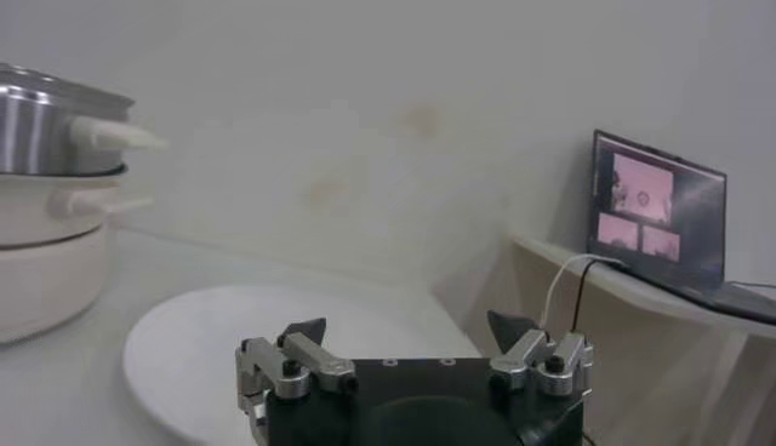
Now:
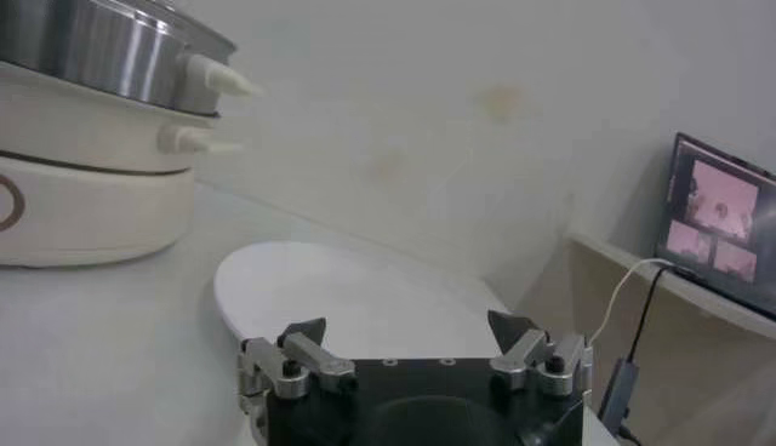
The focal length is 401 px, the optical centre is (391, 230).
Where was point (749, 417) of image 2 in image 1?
[697, 385]
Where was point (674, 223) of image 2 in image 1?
[603, 215]
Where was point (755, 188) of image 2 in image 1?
[670, 174]
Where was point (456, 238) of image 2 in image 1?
[400, 254]
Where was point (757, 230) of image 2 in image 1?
[676, 213]
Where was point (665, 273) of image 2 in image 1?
[592, 268]
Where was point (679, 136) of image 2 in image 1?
[597, 133]
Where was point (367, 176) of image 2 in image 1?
[304, 205]
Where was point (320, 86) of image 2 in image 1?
[244, 122]
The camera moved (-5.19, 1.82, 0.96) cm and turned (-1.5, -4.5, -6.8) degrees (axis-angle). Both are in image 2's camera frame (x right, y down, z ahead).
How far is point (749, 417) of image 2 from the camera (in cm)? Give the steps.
In image 1: (697, 385)
Lens distortion: small
With the camera's turn undone = (697, 385) rotated by (1.5, 4.5, 6.8) degrees = (724, 421)
Parallax in x = 724 - 749 = -25 px
Pixels from centre = 724 - 391 = 333 px
Depth = (focal length * move right - pixels from centre * move ahead) / parallax = (401 * (-5.19) - 333 * 0.96) / (-25) = (-2081.19 - 319.68) / (-25) = -2400.87 / (-25) = 96.0 cm
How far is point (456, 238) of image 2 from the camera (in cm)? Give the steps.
In image 1: (400, 254)
Lens distortion: small
With the camera's turn undone = (400, 254) rotated by (1.5, 4.5, 6.8) degrees = (429, 246)
Parallax in x = 429 - 456 = -27 px
Pixels from centre = 429 - 391 = 38 px
Depth = (focal length * move right - pixels from centre * move ahead) / parallax = (401 * (-5.19) - 38 * 0.96) / (-27) = (-2081.19 - 36.48) / (-27) = -2117.67 / (-27) = 78.4 cm
